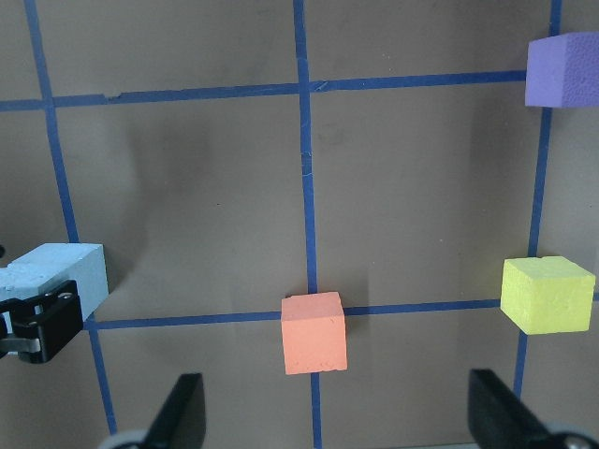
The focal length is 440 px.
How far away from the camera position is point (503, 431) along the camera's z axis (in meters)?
0.12

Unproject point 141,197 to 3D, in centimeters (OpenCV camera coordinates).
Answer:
(-16.2, -2.7, 44.2)

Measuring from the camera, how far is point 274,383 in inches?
19.85

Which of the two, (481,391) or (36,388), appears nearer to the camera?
(481,391)

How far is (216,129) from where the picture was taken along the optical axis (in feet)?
1.39

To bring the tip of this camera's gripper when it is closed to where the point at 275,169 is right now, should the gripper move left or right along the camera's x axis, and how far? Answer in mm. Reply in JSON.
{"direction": "left", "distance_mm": 38}

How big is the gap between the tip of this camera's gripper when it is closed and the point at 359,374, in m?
0.37

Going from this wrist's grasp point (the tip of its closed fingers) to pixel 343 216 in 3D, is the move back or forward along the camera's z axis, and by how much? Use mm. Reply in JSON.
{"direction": "forward", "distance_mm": 290}

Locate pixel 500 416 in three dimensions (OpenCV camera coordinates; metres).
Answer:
(0.056, 0.054, 0.121)

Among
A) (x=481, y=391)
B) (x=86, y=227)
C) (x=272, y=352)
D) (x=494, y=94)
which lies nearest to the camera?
(x=481, y=391)

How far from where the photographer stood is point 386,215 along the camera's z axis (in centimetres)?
45.1

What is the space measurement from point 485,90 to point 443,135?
0.185 feet

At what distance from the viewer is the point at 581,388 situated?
514mm

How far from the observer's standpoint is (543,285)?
41.0 cm

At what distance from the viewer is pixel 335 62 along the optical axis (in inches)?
16.08

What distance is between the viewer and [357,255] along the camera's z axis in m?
0.46

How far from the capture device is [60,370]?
49.7 cm

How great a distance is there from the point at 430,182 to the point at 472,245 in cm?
8.4

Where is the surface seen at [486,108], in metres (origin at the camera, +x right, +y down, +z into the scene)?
(0.179, -0.112, 0.422)

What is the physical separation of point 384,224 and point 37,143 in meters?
0.35

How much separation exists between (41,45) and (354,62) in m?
0.29

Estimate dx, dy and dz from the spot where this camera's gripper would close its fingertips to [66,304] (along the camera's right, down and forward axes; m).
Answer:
(-0.193, 0.004, 0.177)

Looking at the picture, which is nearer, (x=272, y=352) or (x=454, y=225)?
(x=454, y=225)

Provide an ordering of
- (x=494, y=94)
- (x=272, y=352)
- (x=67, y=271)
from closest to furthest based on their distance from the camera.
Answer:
(x=67, y=271) < (x=494, y=94) < (x=272, y=352)

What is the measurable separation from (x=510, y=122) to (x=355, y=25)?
17.8 cm

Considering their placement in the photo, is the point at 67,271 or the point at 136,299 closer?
the point at 67,271

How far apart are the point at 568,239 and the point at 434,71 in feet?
0.76
